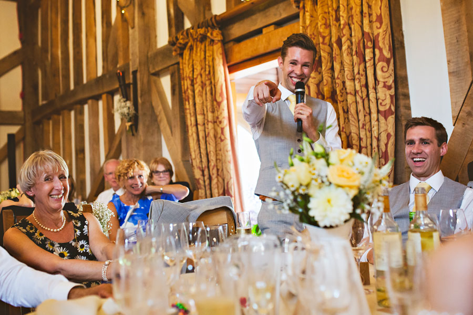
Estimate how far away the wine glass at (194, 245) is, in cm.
137.4
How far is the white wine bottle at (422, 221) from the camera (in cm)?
125.0
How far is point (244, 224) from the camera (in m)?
2.172
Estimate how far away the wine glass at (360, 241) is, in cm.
141.9
